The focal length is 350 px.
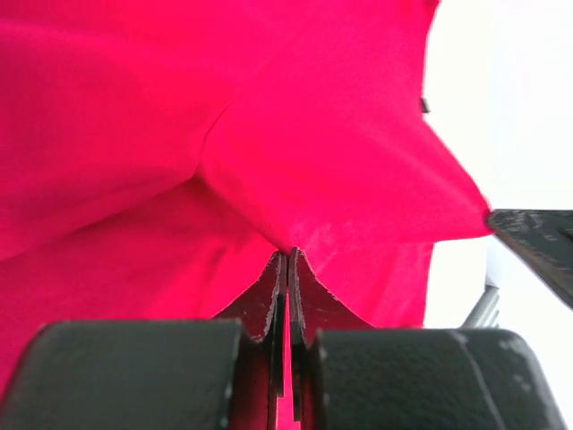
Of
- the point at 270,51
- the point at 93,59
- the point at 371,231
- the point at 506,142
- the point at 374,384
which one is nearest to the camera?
the point at 374,384

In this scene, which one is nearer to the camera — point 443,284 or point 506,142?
point 443,284

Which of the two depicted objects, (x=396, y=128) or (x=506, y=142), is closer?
(x=396, y=128)

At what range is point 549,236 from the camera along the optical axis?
202 mm

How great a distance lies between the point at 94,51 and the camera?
10.8 cm

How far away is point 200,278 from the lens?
0.156 m

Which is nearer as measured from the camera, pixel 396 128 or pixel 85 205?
pixel 85 205

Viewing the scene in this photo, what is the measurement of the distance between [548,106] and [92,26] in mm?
459

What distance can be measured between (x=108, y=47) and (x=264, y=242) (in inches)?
4.05

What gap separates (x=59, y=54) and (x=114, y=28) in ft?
0.066

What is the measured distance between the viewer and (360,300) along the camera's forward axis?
0.263m

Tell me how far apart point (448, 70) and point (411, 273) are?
0.612ft

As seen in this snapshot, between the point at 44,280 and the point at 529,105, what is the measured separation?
48.0 centimetres

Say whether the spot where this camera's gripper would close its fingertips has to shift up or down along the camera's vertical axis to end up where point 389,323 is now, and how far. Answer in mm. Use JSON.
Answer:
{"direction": "down", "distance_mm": 73}

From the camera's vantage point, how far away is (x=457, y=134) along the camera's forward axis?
347 mm

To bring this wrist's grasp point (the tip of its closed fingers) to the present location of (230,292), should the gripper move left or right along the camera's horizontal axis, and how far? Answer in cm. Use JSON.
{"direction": "left", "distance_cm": 2.7}

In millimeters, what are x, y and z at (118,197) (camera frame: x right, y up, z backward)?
(-60, 7, -122)

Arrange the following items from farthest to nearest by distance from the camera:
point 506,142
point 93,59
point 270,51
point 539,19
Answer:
point 506,142, point 539,19, point 270,51, point 93,59

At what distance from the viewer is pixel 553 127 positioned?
40.0 cm

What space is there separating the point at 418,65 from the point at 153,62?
0.681 feet

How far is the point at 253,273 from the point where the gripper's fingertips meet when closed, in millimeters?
32

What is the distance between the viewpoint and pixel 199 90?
0.133m

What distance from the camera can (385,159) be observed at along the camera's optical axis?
0.207 metres

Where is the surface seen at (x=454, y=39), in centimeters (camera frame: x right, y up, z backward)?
(14.7, 15.9, -31.2)

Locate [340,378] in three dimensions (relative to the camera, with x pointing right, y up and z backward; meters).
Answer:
(0.004, -0.014, -0.031)

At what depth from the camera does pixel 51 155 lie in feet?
0.344

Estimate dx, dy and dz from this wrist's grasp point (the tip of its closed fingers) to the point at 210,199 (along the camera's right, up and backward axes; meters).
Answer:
(-0.033, 0.026, -0.004)
